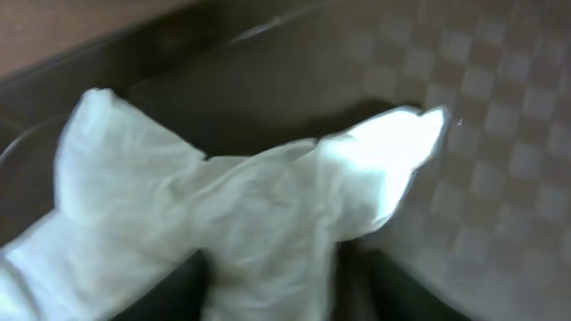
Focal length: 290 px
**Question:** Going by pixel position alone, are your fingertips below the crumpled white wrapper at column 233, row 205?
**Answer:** Yes.

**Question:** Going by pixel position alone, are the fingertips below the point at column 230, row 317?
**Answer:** No.

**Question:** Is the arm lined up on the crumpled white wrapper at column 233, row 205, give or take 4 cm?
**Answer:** Yes.

